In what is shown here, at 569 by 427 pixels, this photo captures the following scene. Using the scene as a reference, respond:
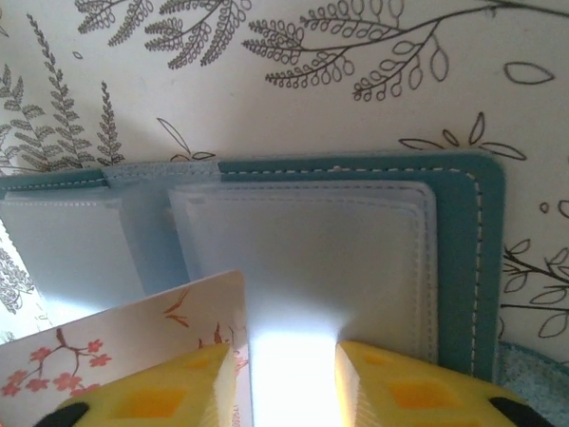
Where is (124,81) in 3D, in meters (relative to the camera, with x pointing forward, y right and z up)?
(0.093, -0.040, 0.033)

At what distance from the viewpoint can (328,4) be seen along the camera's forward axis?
64 millimetres

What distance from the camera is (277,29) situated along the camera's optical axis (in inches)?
2.74

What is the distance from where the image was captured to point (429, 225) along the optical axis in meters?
0.070

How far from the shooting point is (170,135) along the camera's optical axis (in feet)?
0.308

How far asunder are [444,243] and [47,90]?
116mm

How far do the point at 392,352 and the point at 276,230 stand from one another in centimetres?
3.7

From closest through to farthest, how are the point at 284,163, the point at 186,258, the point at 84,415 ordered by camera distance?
the point at 84,415 < the point at 284,163 < the point at 186,258

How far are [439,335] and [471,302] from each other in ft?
0.036

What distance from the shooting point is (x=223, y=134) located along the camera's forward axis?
8.6 centimetres

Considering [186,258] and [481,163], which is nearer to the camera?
[481,163]

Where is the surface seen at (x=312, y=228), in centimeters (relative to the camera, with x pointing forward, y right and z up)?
(8.1, 0.6, -0.3)

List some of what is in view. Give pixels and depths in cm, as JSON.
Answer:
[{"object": "blossom-printed credit card", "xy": [118, 356], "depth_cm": 8.0}, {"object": "card holder", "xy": [355, 237], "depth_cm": 7.8}]

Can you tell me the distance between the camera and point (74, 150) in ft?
0.379

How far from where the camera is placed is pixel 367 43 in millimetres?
64

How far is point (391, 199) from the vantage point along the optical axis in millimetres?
71

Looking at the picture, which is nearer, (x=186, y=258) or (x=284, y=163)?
(x=284, y=163)

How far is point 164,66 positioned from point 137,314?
56 mm
